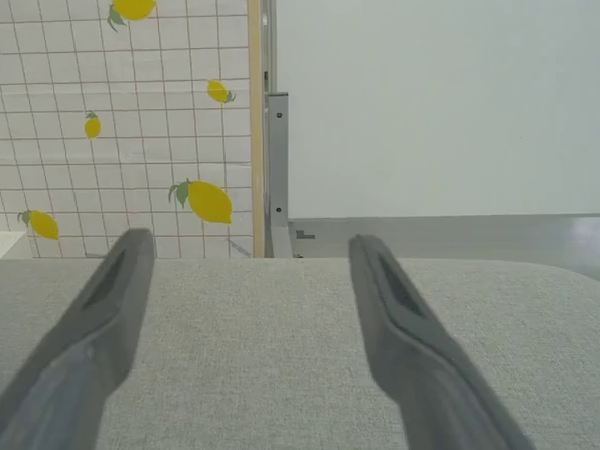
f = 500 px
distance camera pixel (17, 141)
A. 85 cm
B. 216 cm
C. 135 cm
A. 85 cm
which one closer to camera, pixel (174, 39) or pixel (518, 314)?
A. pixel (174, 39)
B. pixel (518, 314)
B. pixel (518, 314)
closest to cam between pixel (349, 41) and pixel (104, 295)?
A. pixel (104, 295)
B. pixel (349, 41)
A. pixel (104, 295)
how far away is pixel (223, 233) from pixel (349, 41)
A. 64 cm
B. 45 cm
B. 45 cm
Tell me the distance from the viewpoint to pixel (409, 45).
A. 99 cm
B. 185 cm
A. 99 cm
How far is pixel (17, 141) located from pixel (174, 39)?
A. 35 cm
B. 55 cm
A. 35 cm
